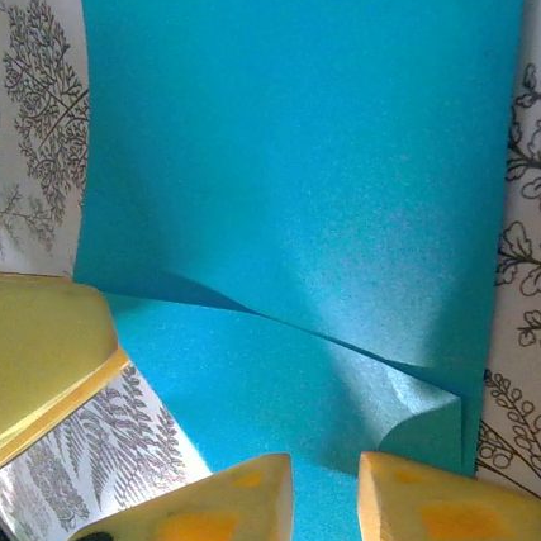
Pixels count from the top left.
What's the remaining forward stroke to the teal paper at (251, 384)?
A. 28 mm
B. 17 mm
B
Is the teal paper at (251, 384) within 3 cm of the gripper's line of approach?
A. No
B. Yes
B
